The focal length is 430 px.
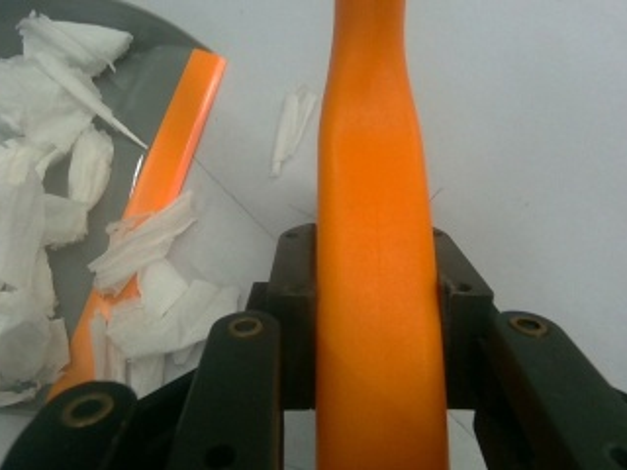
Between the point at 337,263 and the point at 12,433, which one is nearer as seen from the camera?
the point at 337,263

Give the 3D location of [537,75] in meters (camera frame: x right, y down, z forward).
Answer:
(0.112, -0.080, 0.209)

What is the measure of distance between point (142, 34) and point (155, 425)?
224 millimetres

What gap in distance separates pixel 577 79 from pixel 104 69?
0.784 ft

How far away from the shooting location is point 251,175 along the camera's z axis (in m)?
0.19

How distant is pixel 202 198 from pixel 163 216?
1.8 cm

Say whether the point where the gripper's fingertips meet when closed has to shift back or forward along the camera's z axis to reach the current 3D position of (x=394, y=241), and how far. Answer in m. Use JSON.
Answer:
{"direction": "back", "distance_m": 0.030}

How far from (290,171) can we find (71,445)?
0.495 feet

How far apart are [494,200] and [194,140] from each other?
0.452ft

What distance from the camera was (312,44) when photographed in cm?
22.5

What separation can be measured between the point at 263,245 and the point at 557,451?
0.14 m

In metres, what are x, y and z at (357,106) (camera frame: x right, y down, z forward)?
(0.010, -0.028, 0.093)

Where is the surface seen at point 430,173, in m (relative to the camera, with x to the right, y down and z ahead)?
(0.051, -0.027, 0.186)

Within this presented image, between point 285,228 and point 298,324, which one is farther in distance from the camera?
point 285,228

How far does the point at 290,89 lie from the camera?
0.21 m

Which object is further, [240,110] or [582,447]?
[240,110]

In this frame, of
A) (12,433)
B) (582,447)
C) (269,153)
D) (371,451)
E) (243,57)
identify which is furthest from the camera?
(243,57)

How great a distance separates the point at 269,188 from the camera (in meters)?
0.19

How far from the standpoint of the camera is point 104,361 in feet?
0.52

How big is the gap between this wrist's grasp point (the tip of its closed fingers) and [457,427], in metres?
0.08

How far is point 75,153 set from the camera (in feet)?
0.62

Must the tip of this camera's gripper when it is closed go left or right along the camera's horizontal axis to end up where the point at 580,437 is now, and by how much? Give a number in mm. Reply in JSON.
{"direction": "right", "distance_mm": 19}

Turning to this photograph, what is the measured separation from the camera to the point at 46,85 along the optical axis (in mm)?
192

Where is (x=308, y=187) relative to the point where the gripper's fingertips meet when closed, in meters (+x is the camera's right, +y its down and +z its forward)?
(-0.013, -0.027, 0.075)

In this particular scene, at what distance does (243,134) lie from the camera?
0.661ft

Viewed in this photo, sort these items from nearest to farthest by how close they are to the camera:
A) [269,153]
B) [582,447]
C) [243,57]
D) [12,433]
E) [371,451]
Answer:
[582,447]
[371,451]
[12,433]
[269,153]
[243,57]

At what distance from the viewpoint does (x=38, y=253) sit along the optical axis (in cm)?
16.0
